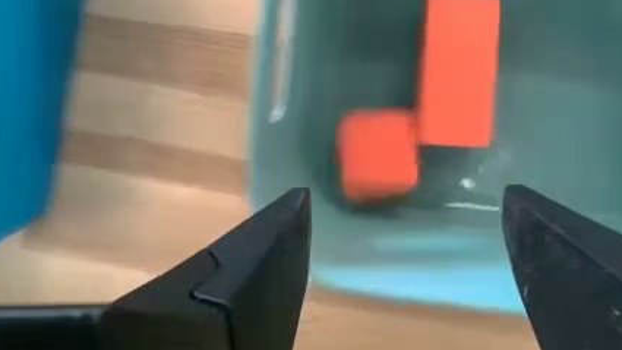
Teleop here, how wide is the orange cube so I can set the jaws?
=> It measures about 3.3 cm.
The orange cube is how far from the camera?
=> The camera is 19.4 cm from the orange cube.
Estimate depth: the orange bar.
=> Roughly 19.4 cm.
